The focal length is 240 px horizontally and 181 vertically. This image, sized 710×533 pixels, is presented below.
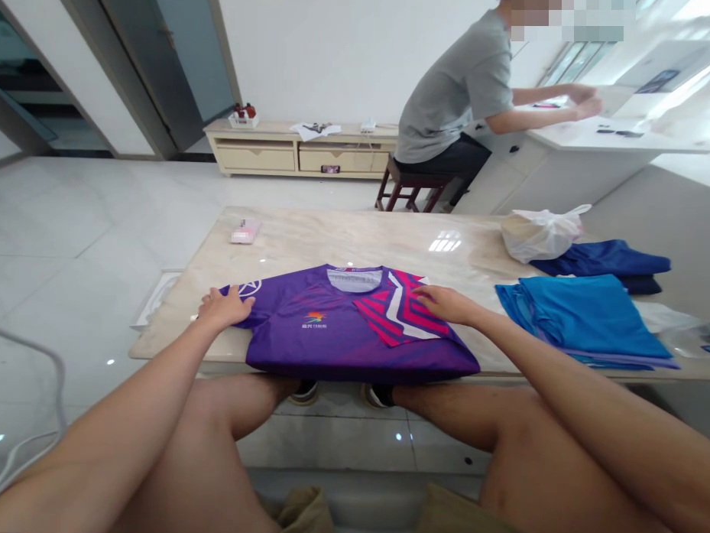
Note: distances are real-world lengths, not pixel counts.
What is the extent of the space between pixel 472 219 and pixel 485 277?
393 millimetres

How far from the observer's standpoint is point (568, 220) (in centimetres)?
74.5

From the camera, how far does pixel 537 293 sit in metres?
0.639

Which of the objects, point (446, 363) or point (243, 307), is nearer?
point (243, 307)

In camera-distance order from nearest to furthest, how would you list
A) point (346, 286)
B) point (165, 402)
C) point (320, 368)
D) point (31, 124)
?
point (165, 402) < point (320, 368) < point (346, 286) < point (31, 124)

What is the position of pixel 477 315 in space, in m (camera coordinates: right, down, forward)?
(0.195, 0.109, 0.425)

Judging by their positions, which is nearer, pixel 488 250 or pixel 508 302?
pixel 508 302

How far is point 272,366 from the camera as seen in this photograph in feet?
1.502

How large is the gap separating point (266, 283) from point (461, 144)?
118.5 cm

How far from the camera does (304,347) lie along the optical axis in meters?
0.484

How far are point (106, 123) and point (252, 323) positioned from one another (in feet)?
9.067

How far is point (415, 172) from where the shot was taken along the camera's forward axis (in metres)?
1.236

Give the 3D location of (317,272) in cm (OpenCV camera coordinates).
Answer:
(-10.8, 2.0, 64.3)

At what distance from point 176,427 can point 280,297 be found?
0.364 metres

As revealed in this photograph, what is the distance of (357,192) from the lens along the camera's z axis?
1.952 metres

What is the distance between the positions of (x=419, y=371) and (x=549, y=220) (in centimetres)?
63.6

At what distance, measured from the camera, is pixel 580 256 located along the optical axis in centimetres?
75.6

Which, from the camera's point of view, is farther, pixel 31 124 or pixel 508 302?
pixel 31 124

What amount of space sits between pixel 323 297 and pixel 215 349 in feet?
0.906

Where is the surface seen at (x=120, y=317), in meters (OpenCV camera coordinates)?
(-1.369, 0.398, 1.188)

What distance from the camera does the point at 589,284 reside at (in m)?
0.643

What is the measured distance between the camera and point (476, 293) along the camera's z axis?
2.202 feet

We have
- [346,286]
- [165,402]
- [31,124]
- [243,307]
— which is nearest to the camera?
[165,402]
